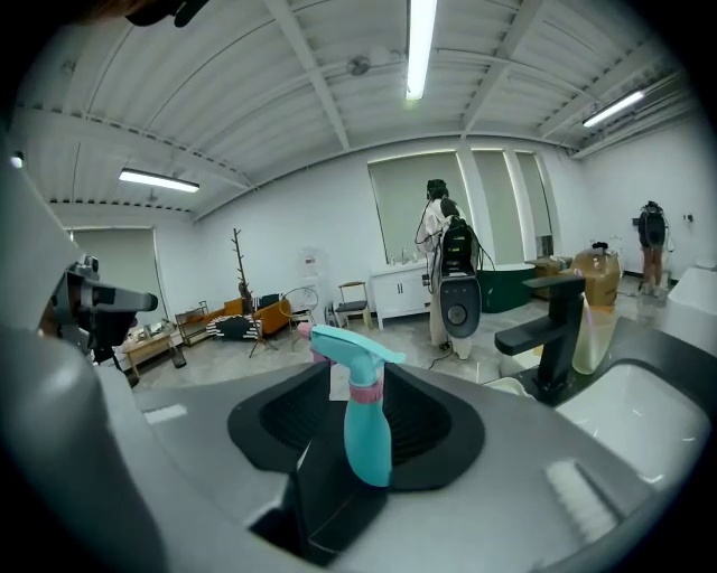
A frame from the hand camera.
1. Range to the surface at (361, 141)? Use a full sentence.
Along the camera's viewing axis, the surface at (361, 141) is 81.0 inches out.
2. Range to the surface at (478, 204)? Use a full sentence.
Along the camera's viewing axis, the surface at (478, 204) is 83.2 inches out.
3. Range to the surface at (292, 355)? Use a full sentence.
Along the camera's viewing axis, the surface at (292, 355) is 71.6 inches out.
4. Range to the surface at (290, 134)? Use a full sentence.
Along the camera's viewing axis, the surface at (290, 134) is 69.2 inches out.
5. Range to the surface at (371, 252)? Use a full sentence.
Along the camera's viewing axis, the surface at (371, 252) is 99.7 inches out.
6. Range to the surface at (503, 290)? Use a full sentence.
Along the camera's viewing axis, the surface at (503, 290) is 67.9 inches out.
